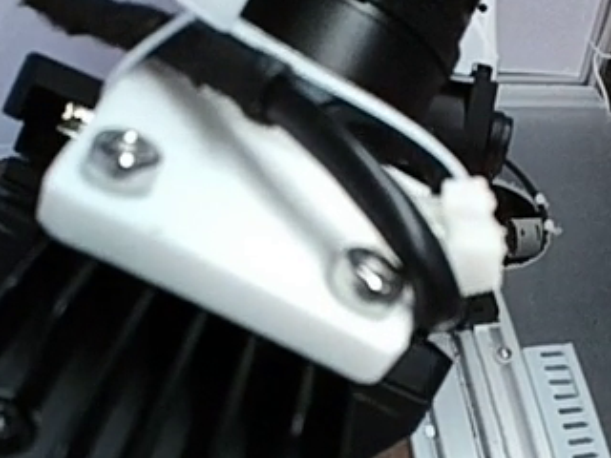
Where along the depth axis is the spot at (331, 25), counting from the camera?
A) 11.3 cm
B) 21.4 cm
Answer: A
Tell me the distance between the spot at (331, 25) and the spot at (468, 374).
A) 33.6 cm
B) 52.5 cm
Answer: A
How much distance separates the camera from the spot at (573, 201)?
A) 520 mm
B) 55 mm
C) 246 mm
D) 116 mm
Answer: A
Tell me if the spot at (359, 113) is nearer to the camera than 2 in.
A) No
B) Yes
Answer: A
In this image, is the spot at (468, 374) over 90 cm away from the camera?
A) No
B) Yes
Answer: A
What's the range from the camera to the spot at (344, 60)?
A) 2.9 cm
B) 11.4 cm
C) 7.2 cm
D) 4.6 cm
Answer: B
